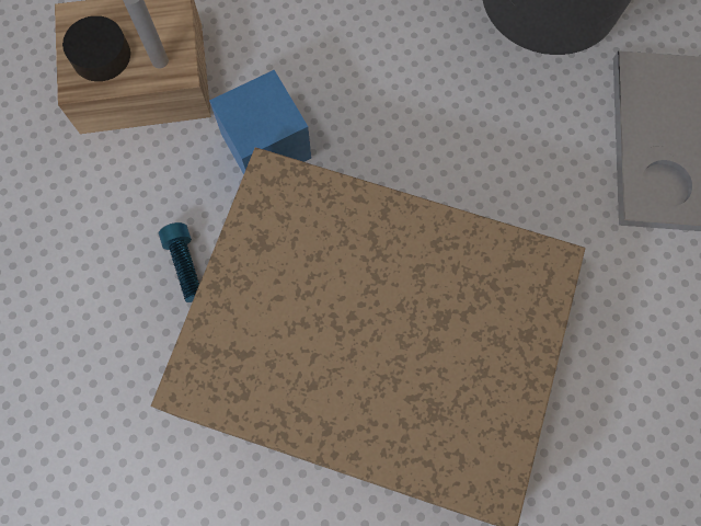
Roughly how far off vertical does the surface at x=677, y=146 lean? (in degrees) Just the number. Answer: 90
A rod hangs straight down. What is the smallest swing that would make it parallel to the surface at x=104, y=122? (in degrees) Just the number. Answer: 0
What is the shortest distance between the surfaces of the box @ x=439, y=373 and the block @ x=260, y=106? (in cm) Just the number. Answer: 0.5
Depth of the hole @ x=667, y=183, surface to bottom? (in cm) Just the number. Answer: 0.5
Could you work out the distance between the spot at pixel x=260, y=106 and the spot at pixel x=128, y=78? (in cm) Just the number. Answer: 7.3
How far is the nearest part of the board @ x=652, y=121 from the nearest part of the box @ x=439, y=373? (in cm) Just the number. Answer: 4.8
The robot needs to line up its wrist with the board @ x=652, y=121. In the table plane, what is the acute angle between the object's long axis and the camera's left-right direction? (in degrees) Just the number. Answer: 86
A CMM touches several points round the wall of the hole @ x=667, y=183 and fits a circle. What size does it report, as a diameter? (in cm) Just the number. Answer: 2.7
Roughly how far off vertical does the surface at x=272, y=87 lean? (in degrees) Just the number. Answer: 90
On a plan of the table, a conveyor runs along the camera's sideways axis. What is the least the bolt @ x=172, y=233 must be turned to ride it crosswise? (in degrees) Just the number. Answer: 21
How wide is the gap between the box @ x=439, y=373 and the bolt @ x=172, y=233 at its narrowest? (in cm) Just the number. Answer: 0.9
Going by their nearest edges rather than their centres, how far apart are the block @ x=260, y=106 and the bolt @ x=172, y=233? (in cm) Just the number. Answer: 4.0
